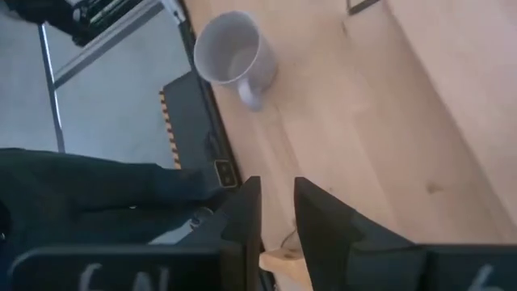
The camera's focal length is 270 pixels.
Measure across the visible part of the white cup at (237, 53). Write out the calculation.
True size ≈ 12.1 cm
Opposite edges: (203, 31), (273, 77)
Size in the image = √((273 - 203)² + (77 - 31)²) = 84 px
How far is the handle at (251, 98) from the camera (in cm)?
36.3
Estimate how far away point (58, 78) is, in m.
2.089
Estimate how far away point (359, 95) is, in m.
0.372
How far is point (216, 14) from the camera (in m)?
0.487
